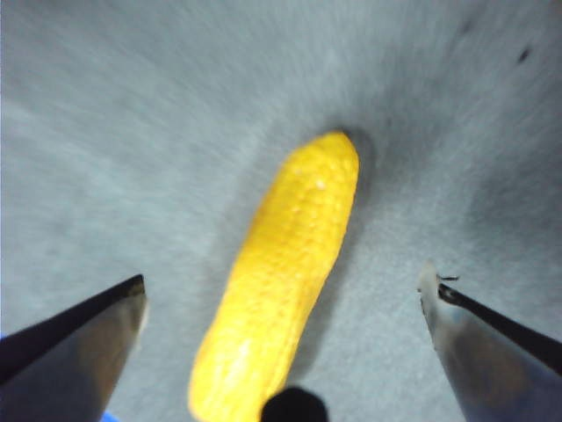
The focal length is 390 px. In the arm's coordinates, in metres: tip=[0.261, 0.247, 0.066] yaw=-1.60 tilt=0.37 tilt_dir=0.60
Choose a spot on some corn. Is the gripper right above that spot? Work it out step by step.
Corn: at (281, 273)
Going straight down, the gripper lands at: (299, 271)
Gap right in the image: about -0.007 m
Gap up in the image: about -0.001 m
Image right, in the arm's axes = (cos(yaw), sin(yaw)) = (cos(-1.60), sin(-1.60)) = (-0.029, -1.000)
Image up, in the arm's axes = (-sin(yaw), cos(yaw)) = (1.000, -0.029)
Move = gap right * image right + gap up * image up = -0.007 * (-0.029, -1.000) + (-0.001) * (1.000, -0.029) = (-0.001, 0.007) m
Goal = tip + move = (0.261, 0.247) + (-0.001, 0.007) = (0.260, 0.254) m
Length of the move = sqrt((-0.001)^2 + 0.007^2) = 0.007 m
Lined up (within 0.02 m)? 0.007 < 0.02, so yes
